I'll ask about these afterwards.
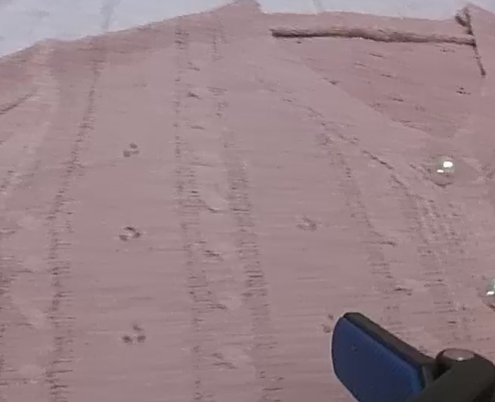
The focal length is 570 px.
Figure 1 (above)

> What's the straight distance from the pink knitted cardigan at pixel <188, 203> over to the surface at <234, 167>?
about 2.9 centimetres
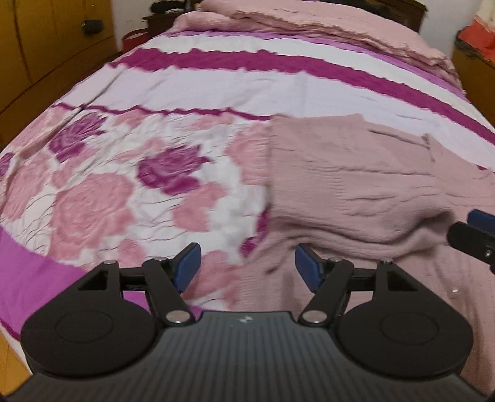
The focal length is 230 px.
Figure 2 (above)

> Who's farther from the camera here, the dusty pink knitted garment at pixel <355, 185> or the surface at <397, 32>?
the surface at <397, 32>
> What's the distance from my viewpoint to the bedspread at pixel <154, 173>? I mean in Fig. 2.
about 24.8 centimetres
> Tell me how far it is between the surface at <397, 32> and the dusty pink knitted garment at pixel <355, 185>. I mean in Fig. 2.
about 142.8 centimetres
